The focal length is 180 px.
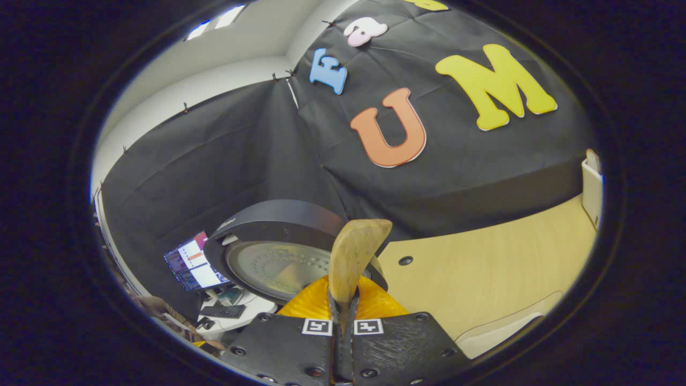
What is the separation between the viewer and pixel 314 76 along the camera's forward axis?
0.710 meters

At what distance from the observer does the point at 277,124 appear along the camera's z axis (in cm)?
81.6

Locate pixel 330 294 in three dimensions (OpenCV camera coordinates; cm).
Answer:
(-0.7, 6.5, 10.4)

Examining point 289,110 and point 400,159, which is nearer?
point 400,159

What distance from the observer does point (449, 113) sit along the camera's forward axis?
41.5 centimetres

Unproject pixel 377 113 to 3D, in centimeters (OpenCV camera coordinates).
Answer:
(14.6, -44.2, 61.8)

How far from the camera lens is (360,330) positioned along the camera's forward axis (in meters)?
0.062

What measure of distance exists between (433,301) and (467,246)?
250 mm

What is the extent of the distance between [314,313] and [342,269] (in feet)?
0.116

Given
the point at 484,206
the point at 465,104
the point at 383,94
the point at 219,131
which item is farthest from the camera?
the point at 219,131

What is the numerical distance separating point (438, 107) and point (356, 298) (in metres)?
0.643

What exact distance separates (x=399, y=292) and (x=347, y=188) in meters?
0.645

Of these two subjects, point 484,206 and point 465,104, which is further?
point 484,206

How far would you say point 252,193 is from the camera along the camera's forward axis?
88.3 cm

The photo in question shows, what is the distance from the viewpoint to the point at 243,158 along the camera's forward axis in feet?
2.723

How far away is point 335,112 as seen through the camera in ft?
2.511

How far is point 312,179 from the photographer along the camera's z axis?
0.903m

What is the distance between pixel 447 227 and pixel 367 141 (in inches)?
21.29

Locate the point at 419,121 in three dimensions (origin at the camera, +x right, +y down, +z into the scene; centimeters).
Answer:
(27.7, -35.3, 51.2)

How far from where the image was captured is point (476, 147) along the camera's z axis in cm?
40.7

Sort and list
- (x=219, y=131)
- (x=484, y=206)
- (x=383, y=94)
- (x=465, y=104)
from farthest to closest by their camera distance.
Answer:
(x=219, y=131)
(x=383, y=94)
(x=484, y=206)
(x=465, y=104)

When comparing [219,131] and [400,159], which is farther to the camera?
[219,131]

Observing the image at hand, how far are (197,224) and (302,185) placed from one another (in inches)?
32.33
